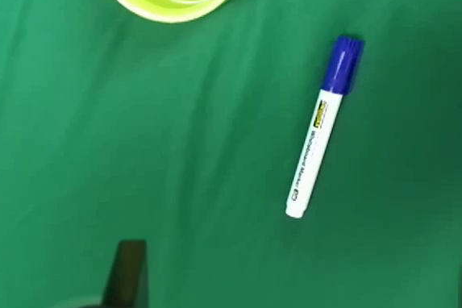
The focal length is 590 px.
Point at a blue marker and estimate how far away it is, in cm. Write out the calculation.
Position in the image: (347, 47)
Edges: (291, 216), (352, 38)
Span in pixels = √((352 - 291)² + (216 - 38)²) = 188 px
Real span ≈ 13.1 cm
Depth = focal length × real span / span in pixels = 590 × 13.1 / 188 = 41.1 cm
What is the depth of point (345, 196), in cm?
43.6
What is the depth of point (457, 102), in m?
0.405
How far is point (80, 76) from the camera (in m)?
0.431
